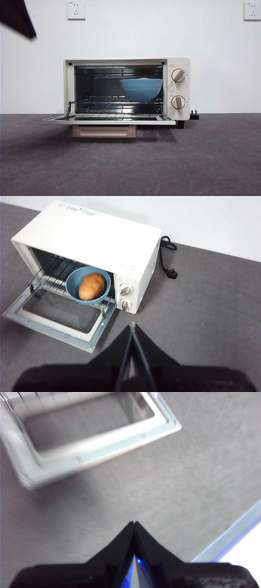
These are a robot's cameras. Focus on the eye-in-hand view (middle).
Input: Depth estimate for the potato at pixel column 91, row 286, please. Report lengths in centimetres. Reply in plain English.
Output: Looking through the camera, the potato at pixel column 91, row 286 is about 48.1 cm away.
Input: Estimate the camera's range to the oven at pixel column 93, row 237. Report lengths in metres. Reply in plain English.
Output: The oven at pixel column 93, row 237 is at a depth of 0.502 m.
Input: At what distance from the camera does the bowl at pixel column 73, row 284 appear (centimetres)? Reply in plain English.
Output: Looking through the camera, the bowl at pixel column 73, row 284 is about 51.2 cm away.
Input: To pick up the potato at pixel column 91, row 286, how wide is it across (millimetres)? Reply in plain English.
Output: Edge to edge, the potato at pixel column 91, row 286 spans 70 mm.
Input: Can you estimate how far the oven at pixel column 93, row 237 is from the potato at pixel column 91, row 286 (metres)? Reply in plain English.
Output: In the real scene, the potato at pixel column 91, row 286 and the oven at pixel column 93, row 237 are separated by 0.137 m, point to point.
